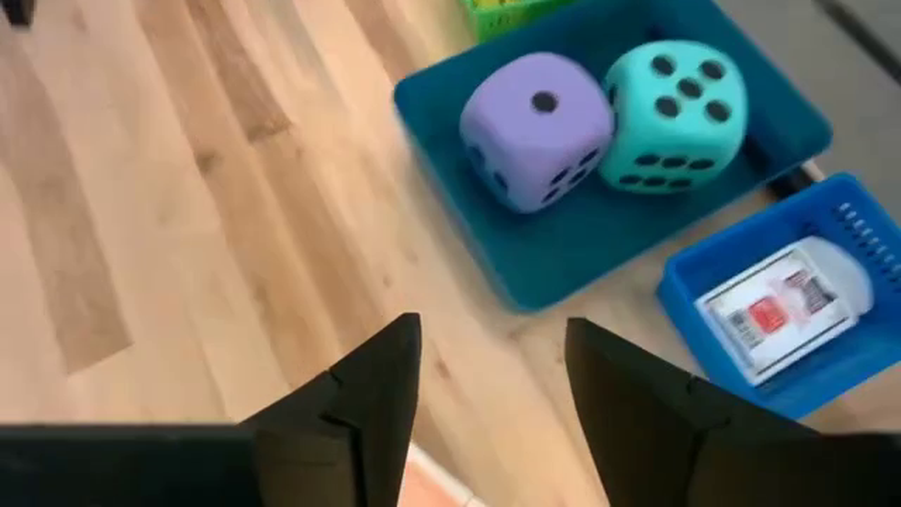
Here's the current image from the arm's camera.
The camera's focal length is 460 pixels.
Prompt: If the cyan dotted die at pixel (673, 85) were slid straight toward the purple die at pixel (537, 121), would it move left or right across the image?
Response: left

Prompt: Claim one: the purple die at pixel (537, 121) sits left of the cyan dotted die at pixel (673, 85). Claim two: the purple die at pixel (537, 121) sits right of the cyan dotted die at pixel (673, 85). Which claim is true, the first claim or the second claim?
Response: the first claim

Prompt: If this photo were mirrored left to right, would the part of the small blue basket at pixel (834, 210) end up on the right half?
Response: no

